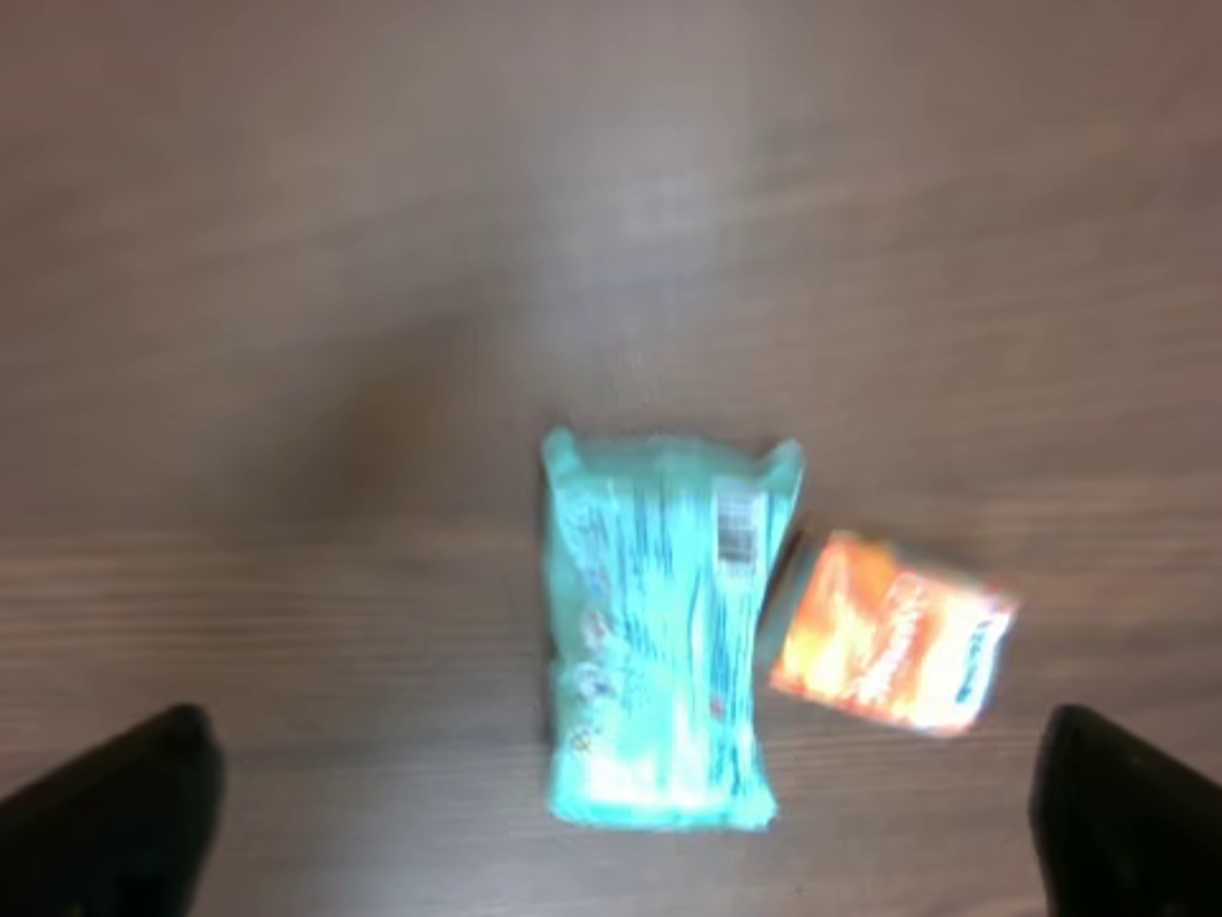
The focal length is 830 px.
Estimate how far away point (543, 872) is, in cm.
31.7
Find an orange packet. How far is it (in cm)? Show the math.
Position in the image: (899, 625)
Opposite edges: (862, 714), (912, 564)
Size in pixels = √((912 − 862)² + (714 − 564)²) = 158 px
True size ≈ 5.9 cm
Depth = focal length × true size / size in pixels = 830 × 5.9 / 158 = 31.0 cm
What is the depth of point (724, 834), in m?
0.32
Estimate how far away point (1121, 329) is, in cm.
31.7
